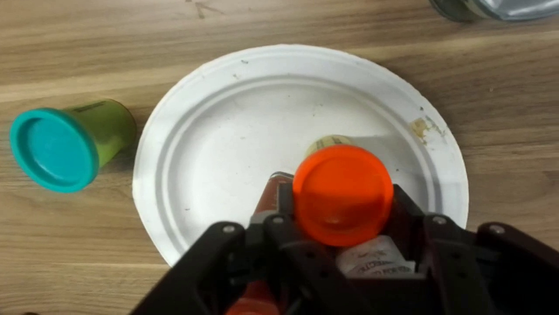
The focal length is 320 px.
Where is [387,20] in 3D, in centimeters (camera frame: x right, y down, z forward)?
(5.7, -7.5, 17.4)

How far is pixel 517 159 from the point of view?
0.192 m

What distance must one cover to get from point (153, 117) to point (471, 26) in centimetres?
18.7

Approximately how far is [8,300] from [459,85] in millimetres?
467

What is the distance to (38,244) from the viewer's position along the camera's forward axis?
298 mm

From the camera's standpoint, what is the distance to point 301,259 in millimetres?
94

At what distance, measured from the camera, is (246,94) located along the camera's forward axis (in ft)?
0.637

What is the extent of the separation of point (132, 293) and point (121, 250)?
51mm

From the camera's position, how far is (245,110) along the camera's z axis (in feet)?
0.671

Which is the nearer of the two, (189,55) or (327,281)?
(327,281)

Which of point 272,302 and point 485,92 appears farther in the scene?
point 485,92

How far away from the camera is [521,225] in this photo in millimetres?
208

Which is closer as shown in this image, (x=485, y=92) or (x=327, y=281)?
(x=327, y=281)

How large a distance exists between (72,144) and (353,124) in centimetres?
16.3

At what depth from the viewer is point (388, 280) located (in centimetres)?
9.5

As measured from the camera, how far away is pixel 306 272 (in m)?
0.088

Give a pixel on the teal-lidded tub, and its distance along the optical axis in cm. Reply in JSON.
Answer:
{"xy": [57, 149], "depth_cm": 18.6}

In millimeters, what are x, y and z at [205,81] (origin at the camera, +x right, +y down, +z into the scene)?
(-43, -44, 182)
